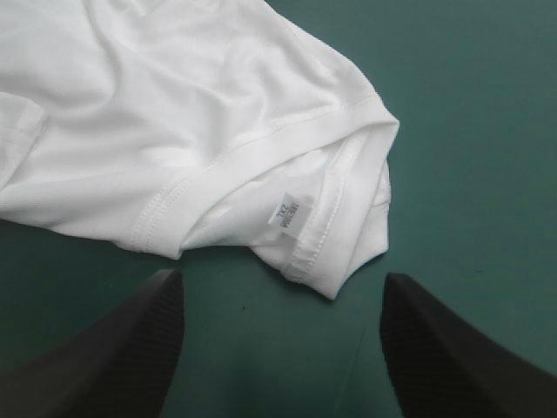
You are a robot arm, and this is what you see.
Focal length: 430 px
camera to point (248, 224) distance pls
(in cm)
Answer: 20.3 cm
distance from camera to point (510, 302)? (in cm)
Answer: 20.2 cm
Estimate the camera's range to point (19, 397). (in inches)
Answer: 2.5 in
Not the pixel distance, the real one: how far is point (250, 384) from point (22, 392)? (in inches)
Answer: 5.5 in
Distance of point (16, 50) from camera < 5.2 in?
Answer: no
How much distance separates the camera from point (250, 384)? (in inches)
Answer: 7.5 in
